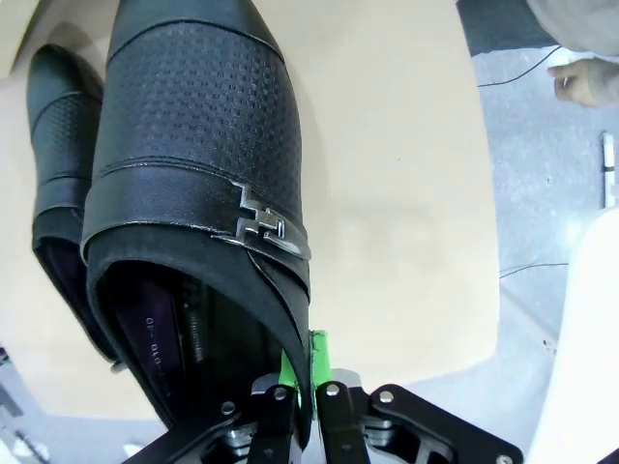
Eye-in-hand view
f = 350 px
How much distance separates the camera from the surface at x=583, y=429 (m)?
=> It's 0.383 m away.
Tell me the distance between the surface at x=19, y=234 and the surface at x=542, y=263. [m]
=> Roughly 1.579 m.
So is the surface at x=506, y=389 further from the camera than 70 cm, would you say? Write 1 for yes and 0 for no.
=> 1
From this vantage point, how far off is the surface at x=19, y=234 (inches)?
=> Depth: 11.0 in.
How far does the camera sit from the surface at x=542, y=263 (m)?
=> It's 1.226 m away.
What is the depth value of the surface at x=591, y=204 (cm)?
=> Roughly 114.6 cm.
